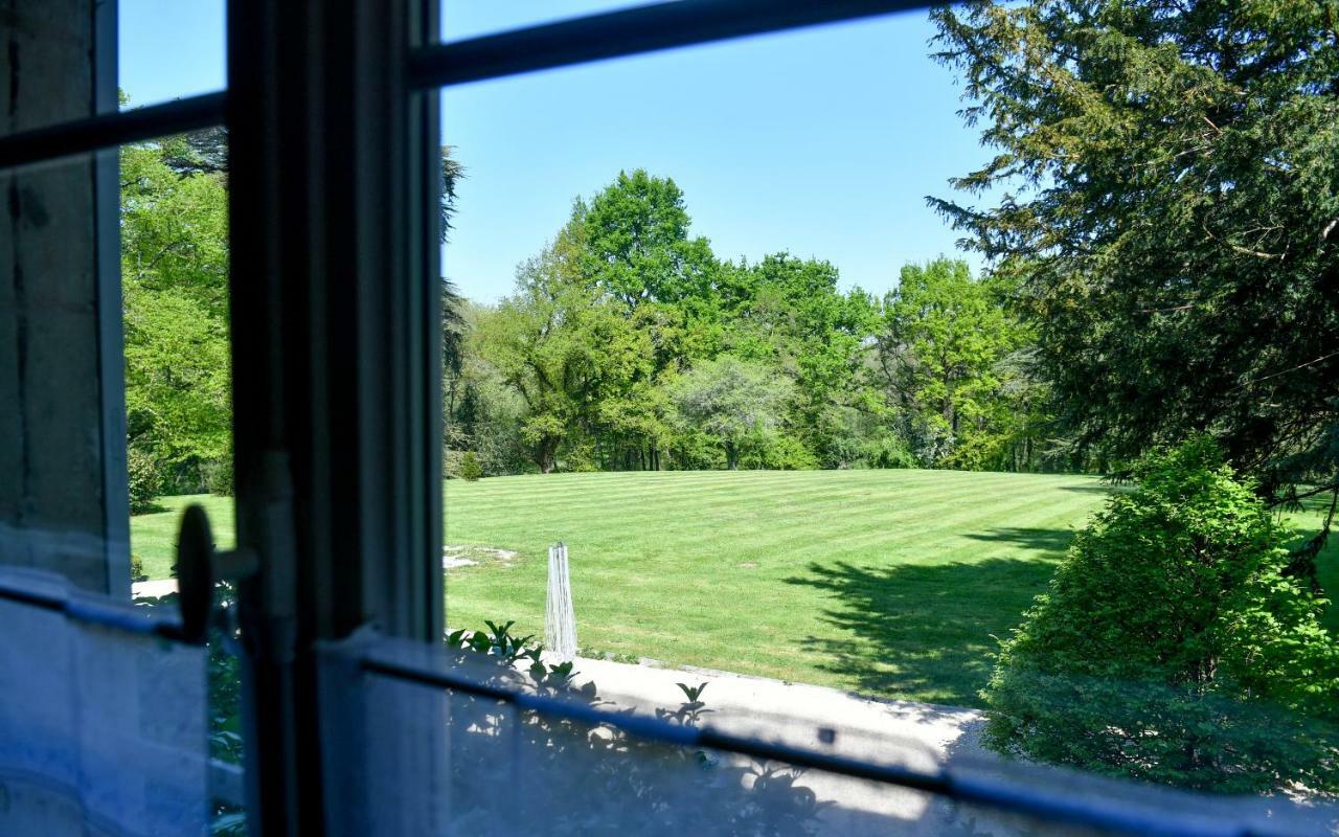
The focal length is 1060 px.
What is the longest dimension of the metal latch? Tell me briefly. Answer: I'd put the metal latch at 100 millimetres.
